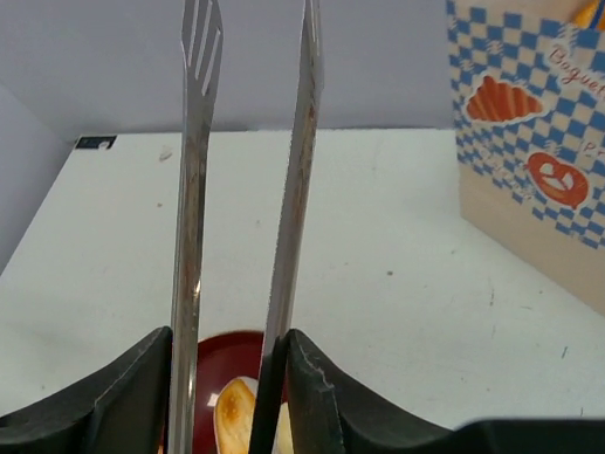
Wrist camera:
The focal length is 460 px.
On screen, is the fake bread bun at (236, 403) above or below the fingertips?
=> The fake bread bun at (236, 403) appears below the fingertips in the photo.
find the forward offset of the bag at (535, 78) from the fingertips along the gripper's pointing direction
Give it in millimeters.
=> I'd say 224 millimeters.
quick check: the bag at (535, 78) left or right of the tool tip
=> Right for the bag at (535, 78).
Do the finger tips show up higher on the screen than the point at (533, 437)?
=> Yes.
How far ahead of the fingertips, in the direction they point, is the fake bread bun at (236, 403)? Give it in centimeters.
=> 13.6 centimeters forward.
